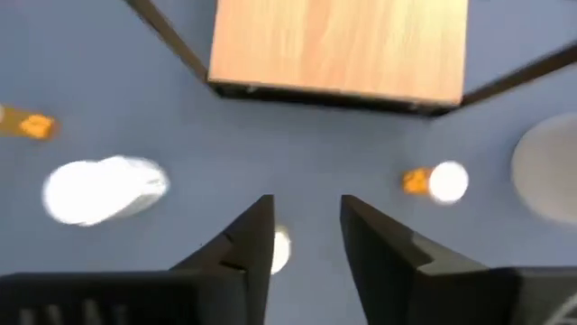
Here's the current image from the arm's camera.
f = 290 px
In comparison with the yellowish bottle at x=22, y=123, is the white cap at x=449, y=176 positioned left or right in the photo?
right
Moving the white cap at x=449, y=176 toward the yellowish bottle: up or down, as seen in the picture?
up
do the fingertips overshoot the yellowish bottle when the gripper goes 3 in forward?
no
